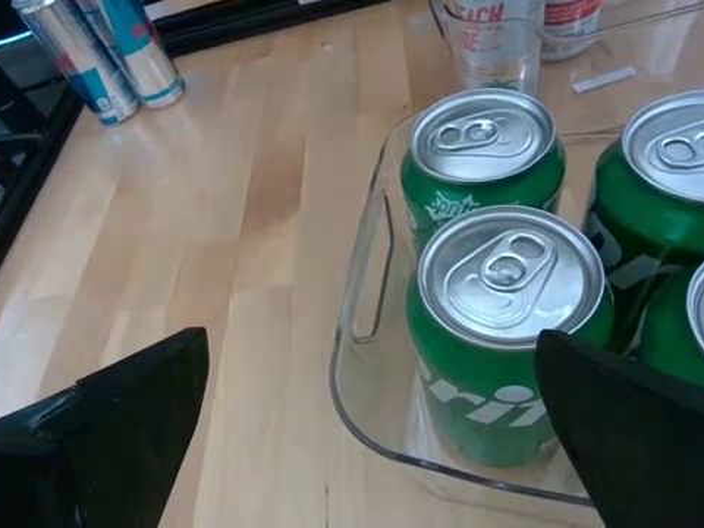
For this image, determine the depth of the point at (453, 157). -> 0.189m
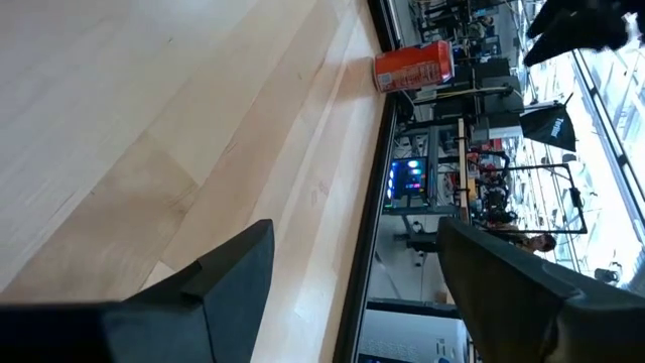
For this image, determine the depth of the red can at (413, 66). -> 0.508m
